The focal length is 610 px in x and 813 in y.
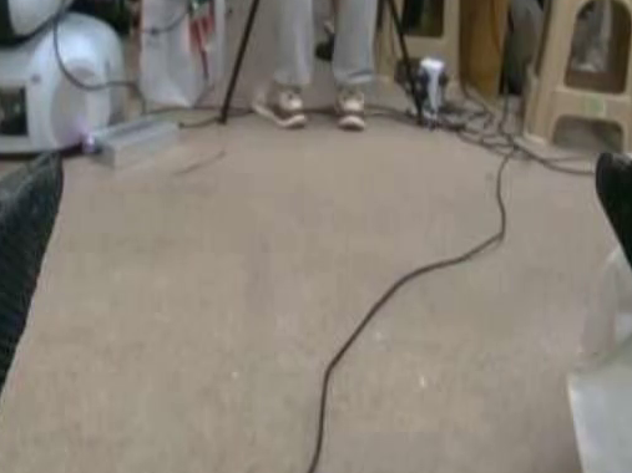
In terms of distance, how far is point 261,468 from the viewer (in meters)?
0.84

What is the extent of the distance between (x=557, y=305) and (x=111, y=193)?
98.7cm

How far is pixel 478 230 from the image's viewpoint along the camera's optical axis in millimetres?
1434

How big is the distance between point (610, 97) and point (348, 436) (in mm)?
1367

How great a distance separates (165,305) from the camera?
1.11 meters

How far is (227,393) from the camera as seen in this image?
0.95m

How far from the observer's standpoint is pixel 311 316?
1.12 metres

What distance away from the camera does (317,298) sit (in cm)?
116.7

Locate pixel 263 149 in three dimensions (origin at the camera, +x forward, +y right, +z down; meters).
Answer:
(1.711, -0.146, -0.185)

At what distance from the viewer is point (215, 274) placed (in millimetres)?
1196

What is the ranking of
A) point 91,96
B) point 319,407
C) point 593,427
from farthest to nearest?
point 91,96
point 319,407
point 593,427

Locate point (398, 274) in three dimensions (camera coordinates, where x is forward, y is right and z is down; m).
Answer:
(1.256, 0.166, 0.055)

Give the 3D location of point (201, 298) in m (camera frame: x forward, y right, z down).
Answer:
(1.133, -0.211, 0.084)

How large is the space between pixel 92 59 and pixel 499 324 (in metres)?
1.09

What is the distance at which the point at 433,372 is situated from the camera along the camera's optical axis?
1.03m

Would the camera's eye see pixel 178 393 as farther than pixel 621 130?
No

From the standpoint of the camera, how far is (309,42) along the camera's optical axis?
6.059 feet

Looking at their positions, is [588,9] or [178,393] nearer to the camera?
[178,393]

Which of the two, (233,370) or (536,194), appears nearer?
(233,370)

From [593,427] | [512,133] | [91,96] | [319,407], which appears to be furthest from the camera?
[512,133]

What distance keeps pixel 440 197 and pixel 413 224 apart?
0.16 metres

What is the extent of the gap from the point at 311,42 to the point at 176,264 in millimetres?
847

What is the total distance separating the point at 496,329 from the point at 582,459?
399 mm
